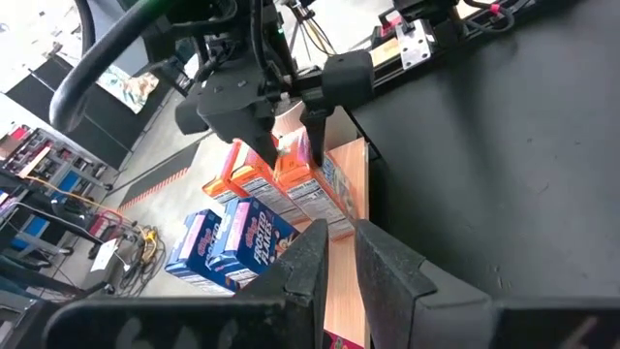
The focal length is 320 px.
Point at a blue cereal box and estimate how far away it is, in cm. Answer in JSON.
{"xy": [257, 236], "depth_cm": 31.4}
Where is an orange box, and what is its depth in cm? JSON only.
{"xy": [250, 177], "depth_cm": 37.6}
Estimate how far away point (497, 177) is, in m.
0.357
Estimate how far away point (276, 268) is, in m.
0.070
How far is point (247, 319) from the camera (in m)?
0.035
